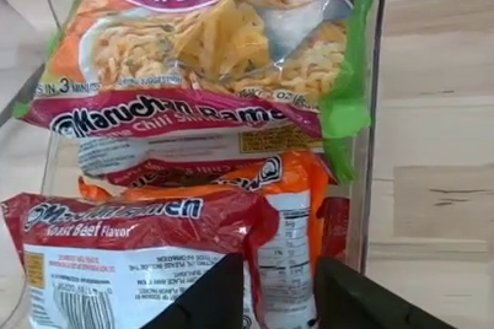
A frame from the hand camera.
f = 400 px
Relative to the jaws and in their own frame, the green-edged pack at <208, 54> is two centimetres to the left, six centimetres up and five centimetres forward.
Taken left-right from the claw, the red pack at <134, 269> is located five centimetres to the left.
